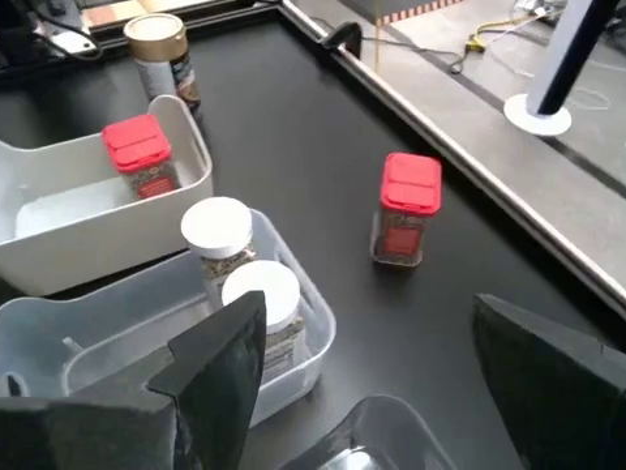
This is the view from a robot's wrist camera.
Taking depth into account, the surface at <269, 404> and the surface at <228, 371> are 22.3 centimeters apart.
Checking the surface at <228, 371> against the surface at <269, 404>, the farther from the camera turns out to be the surface at <269, 404>.
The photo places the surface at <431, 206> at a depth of 33.2 centimeters.
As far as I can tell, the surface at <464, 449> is 29.4 centimeters from the camera.
